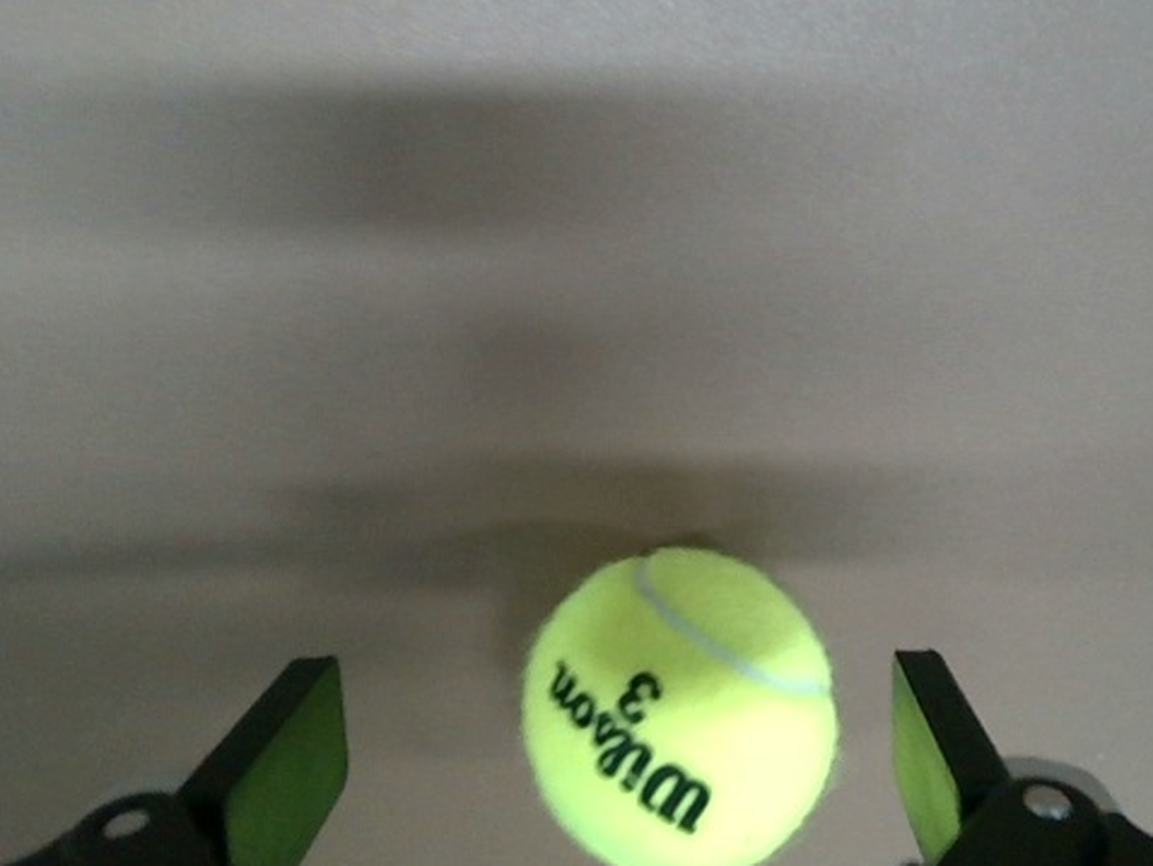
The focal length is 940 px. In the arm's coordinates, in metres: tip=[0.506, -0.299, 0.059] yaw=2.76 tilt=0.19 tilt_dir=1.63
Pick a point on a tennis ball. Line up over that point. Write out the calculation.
Tennis ball: at (679, 717)
Spot straight below the gripper: (611, 507)
Offset right in the picture ≈ 0.011 m
Offset up in the picture ≈ -0.018 m
Picture right, in the arm's axes = (cos(yaw), sin(yaw)) = (cos(2.76), sin(2.76)) = (-0.928, 0.372)
Picture up, in the arm's axes = (-sin(yaw), cos(yaw)) = (-0.372, -0.928)
Move = offset right · picture right + offset up · picture up = 0.011 · (-0.928, 0.372) + (-0.018) · (-0.372, -0.928) = (-0.004, 0.021) m
Goal = tip + move = (0.506, -0.299) + (-0.004, 0.021) = (0.502, -0.278) m
Distance to move = √((-0.004)² + 0.021²) = 0.021 m
Already lined up (within 0.02 m)? 0.021 ≥ 0.02, so no
